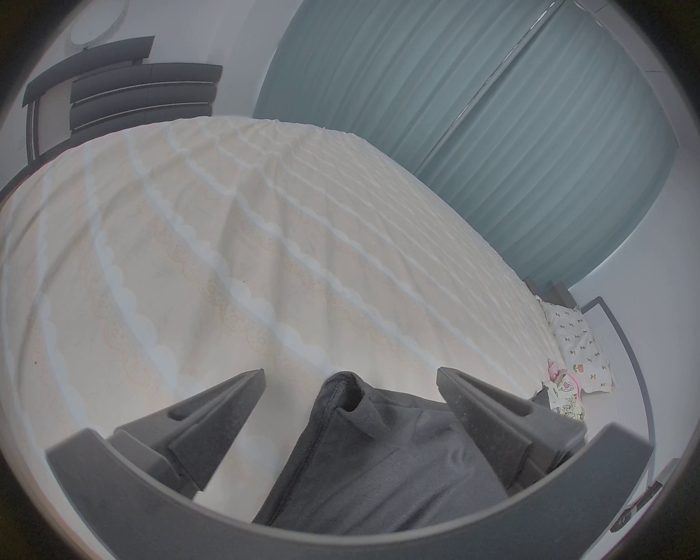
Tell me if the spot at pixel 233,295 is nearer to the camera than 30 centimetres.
yep
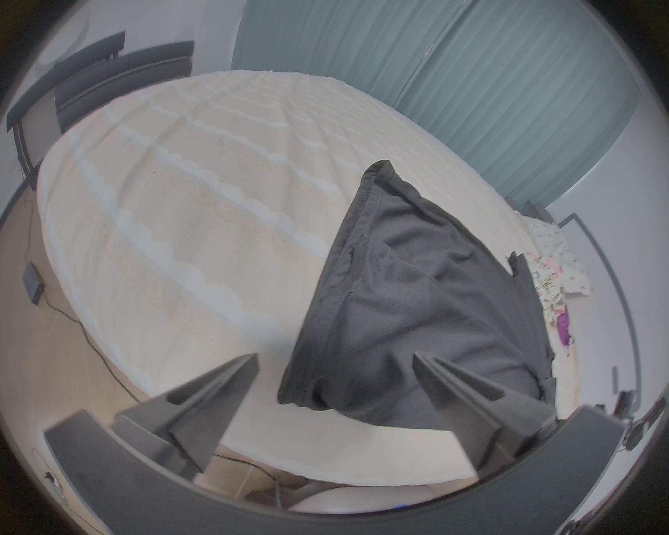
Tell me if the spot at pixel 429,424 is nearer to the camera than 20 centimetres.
yep
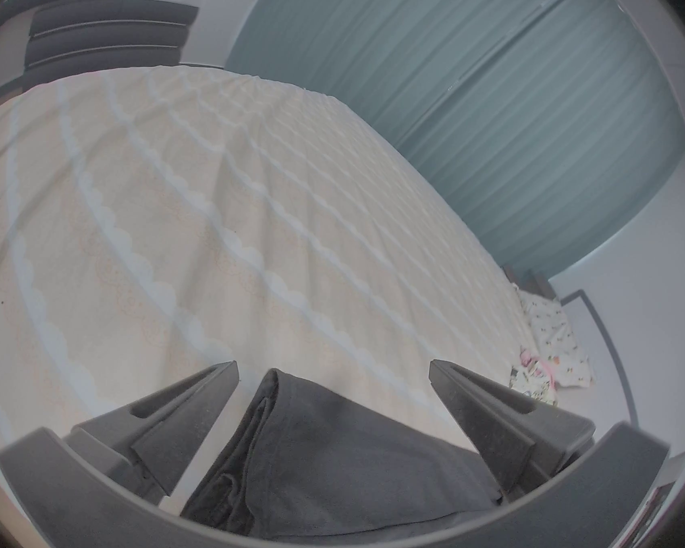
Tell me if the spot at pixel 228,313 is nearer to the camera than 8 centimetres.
nope
